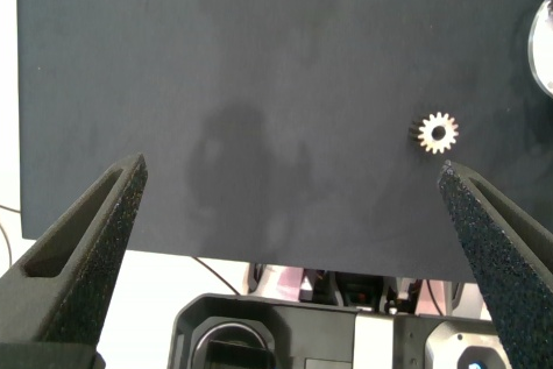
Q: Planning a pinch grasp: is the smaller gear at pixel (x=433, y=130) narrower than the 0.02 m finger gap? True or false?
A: false
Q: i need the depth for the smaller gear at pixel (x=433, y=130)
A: 0.397 m
